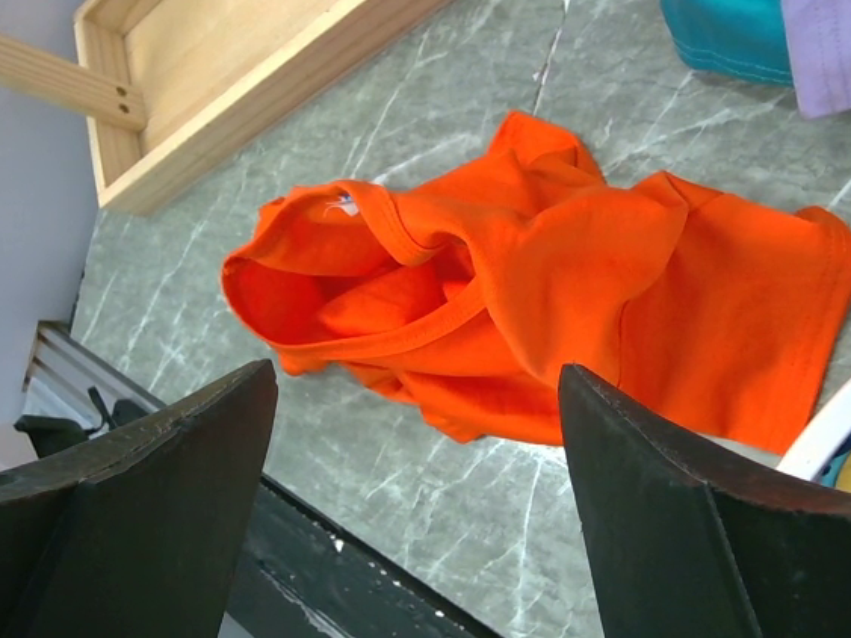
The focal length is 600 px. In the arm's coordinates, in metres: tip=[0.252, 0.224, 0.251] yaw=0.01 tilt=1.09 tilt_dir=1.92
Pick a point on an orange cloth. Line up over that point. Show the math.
Orange cloth: pixel (549, 245)
Spot straight below the gripper: (632, 373)
Error right in the picture ≈ -0.001 m
Error up in the picture ≈ 0.049 m
Picture right, in the arm's axes = (cos(yaw), sin(yaw)) = (cos(0.01), sin(0.01)) = (1.000, 0.010)
Picture up, in the arm's axes = (-sin(yaw), cos(yaw)) = (-0.010, 1.000)
Move = error right × picture right + error up × picture up = -0.001 × (1.000, 0.010) + 0.049 × (-0.010, 1.000) = (-0.001, 0.049) m
New position = tip + move = (0.252, 0.224) + (-0.001, 0.049) = (0.251, 0.273) m
Length of the move = √((-0.001)² + 0.049²) = 0.049 m
Lined up to begin with (within 0.02 m)? 0.049 ≥ 0.02, so no
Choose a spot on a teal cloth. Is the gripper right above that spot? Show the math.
Teal cloth: pixel (723, 14)
Spot straight below the gripper: (632, 373)
Error right in the picture ≈ 0.057 m
Error up in the picture ≈ 0.170 m
Picture right, in the arm's axes = (cos(yaw), sin(yaw)) = (cos(0.01), sin(0.01)) = (1.000, 0.010)
Picture up, in the arm's axes = (-sin(yaw), cos(yaw)) = (-0.010, 1.000)
Move = error right × picture right + error up × picture up = 0.057 × (1.000, 0.010) + 0.170 × (-0.010, 1.000) = (0.055, 0.171) m
New position = tip + move = (0.252, 0.224) + (0.055, 0.171) = (0.307, 0.395) m
Length of the move = √(0.055² + 0.171²) = 0.180 m
Lined up (within 0.02 m)? 0.180 ≥ 0.02, so no
